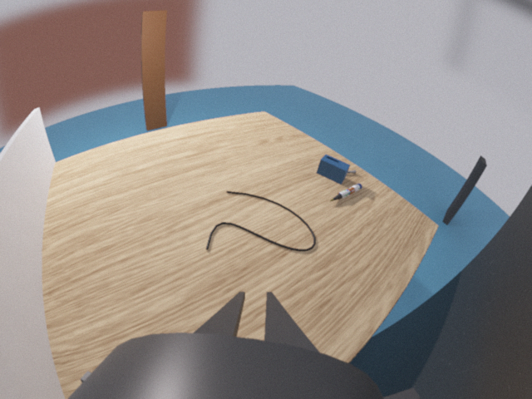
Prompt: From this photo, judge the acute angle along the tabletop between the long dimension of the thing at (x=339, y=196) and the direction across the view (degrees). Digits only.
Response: 36

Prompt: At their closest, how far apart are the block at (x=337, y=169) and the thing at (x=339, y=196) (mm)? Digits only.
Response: 29

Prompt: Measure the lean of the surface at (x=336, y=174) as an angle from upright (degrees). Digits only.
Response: 0

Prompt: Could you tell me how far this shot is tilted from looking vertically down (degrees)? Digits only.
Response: 50

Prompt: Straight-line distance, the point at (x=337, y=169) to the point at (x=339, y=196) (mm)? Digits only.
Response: 90

